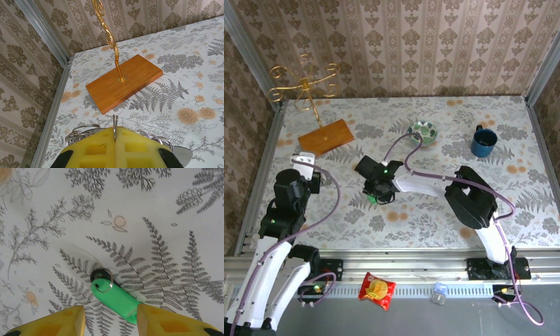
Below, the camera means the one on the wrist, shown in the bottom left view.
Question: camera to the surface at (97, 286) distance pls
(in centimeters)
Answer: Looks like 12 cm.

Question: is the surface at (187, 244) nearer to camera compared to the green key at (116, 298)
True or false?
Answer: True.

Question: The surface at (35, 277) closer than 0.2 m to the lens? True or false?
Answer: True.

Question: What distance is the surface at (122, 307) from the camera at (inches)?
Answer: Its depth is about 5 in.

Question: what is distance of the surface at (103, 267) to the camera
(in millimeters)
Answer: Roughly 120 mm.

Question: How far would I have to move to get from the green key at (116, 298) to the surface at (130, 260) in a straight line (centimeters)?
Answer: It's about 3 cm.

